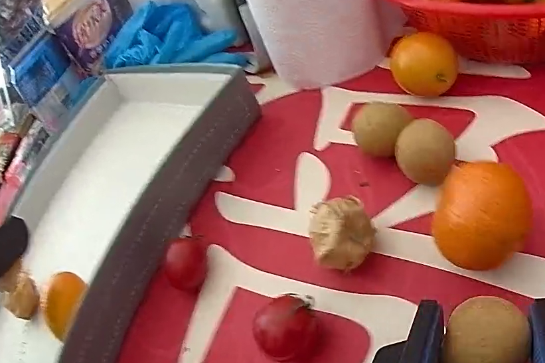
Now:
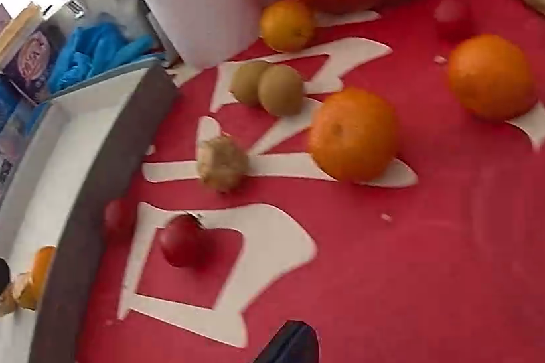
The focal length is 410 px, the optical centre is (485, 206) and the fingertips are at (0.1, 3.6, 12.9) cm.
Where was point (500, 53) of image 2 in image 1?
out of view
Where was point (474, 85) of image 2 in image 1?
out of view
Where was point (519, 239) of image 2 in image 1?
out of view
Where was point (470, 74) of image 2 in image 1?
out of view
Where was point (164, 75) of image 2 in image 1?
[247, 83]
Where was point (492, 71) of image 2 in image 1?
out of view
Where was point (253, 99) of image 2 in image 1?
[386, 152]
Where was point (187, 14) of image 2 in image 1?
[292, 18]
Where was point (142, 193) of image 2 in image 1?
[215, 232]
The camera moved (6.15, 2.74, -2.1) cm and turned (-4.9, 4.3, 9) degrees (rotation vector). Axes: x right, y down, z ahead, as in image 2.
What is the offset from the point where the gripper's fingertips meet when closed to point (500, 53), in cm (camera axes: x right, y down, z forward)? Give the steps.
Same point in image 1: out of view, so can't triangulate
Depth by eye ~ 15.3 cm
Right of the camera ~ 0.6 cm
Down from the camera ~ -6.0 cm
From the fingertips = (right, down, depth) - fingertips = (0.6, -6.0, 15.3) - (0.1, 3.6, 12.9) = (0.5, -9.6, 2.4) cm
Is that point where the fingertips would close? no
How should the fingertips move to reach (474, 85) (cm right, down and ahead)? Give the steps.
Same point in image 1: out of view, so can't triangulate
Depth by eye ~ 15.7 cm
Right of the camera ~ -0.4 cm
Down from the camera ~ -4.8 cm
From the fingertips = (right, down, depth) - fingertips = (-0.4, -4.8, 15.7) - (0.1, 3.6, 12.9) = (-0.5, -8.4, 2.8) cm
Is that point where the fingertips would close? no
